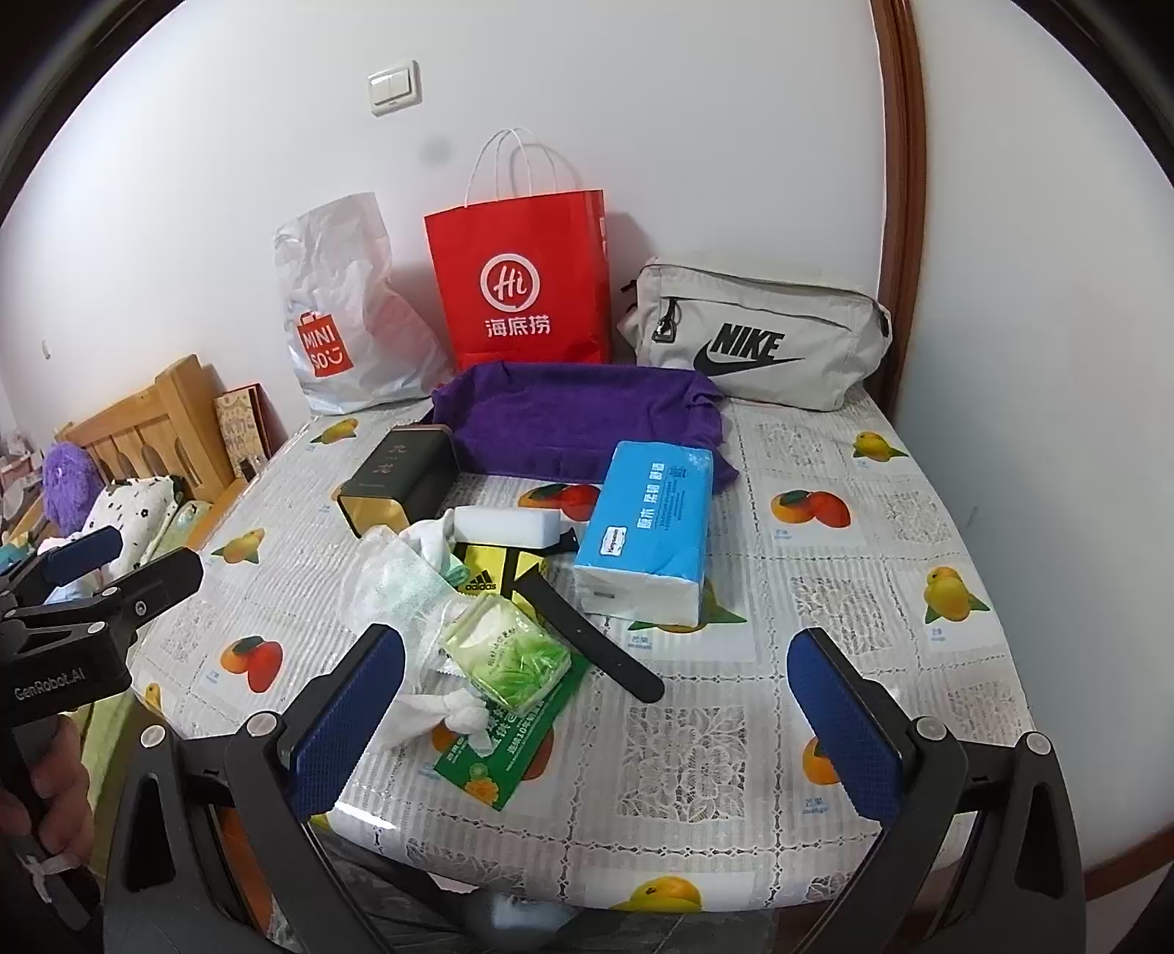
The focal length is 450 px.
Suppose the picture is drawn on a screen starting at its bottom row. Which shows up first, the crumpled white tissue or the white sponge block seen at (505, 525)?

The crumpled white tissue

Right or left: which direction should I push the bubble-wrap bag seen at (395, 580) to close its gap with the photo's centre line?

Right

